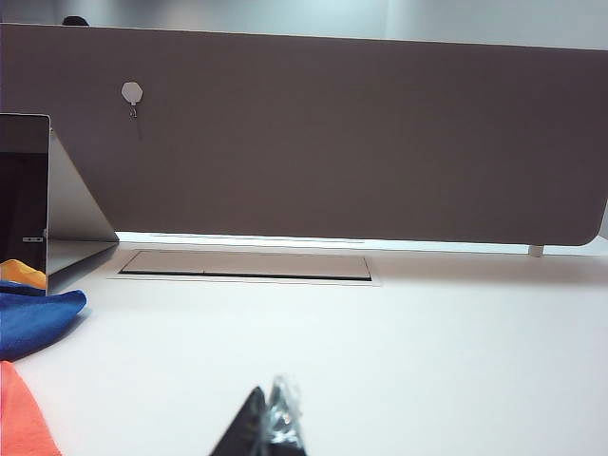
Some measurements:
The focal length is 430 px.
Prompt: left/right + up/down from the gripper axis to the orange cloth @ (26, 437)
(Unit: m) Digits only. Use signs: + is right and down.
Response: (-0.199, 0.211)

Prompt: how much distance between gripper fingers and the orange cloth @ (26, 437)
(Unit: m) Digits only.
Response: 0.314

